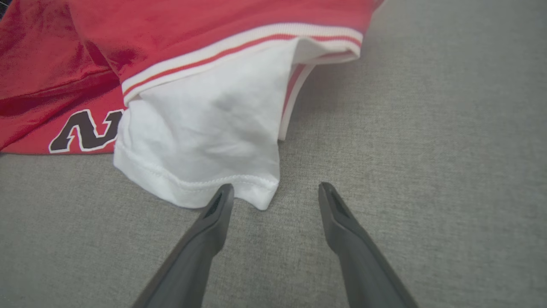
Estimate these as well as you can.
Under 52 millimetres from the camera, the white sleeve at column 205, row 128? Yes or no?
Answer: no
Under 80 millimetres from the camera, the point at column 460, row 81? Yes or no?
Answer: no
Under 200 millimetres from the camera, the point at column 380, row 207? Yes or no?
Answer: yes
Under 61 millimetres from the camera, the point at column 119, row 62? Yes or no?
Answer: no
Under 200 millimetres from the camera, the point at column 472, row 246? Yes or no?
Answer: yes
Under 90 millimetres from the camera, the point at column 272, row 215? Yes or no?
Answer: no
